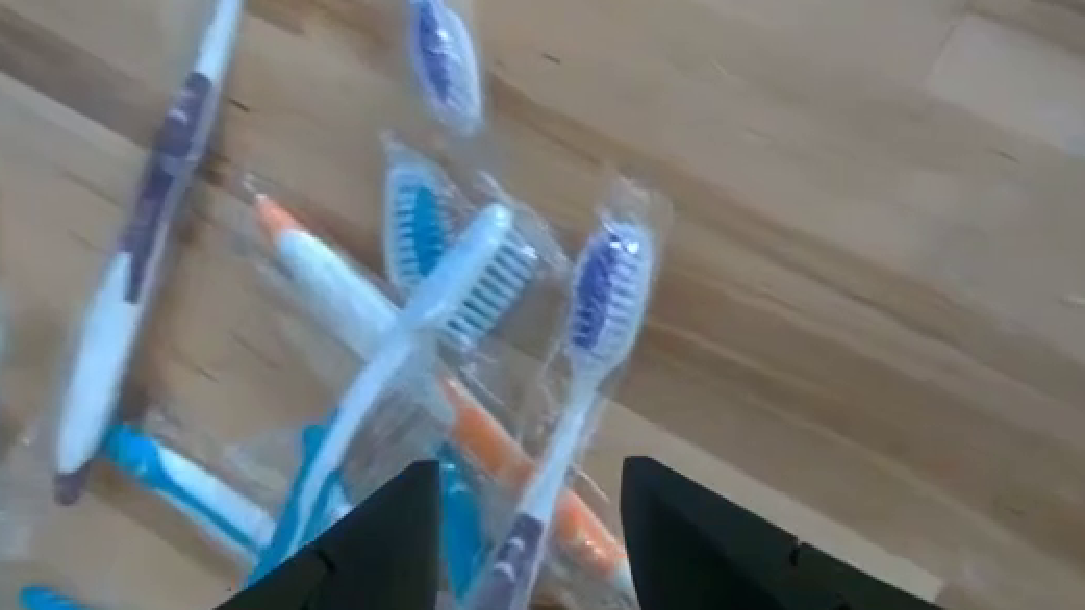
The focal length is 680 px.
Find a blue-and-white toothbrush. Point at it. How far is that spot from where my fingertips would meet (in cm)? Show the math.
Where the fingertips would meet: pixel (543, 480), depth: about 10.9 cm
Blue-and-white toothbrush: pixel (444, 57), depth: about 15.8 cm
Ahead = object depth - fingertip depth = 15.8 - 10.9 = 4.9 cm
Right of the fingertips: about -1.8 cm
Down from the fingertips: about -9.1 cm
Distance = sqrt(ahead^2 + right^2 + down^2) = sqrt(4.9^2 + (-1.8)^2 + (-9.1)^2) = 10.5 cm
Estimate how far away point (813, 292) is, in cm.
14.3
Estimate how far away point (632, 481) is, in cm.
9.9
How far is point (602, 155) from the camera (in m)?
0.152
